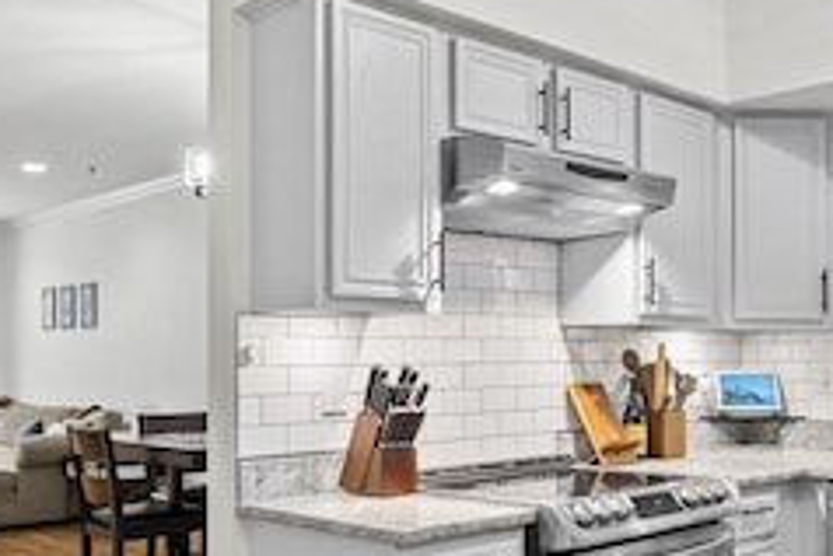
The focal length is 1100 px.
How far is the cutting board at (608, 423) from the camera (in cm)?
382.0
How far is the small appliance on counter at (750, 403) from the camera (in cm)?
422.3
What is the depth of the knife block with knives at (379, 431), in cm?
296.1
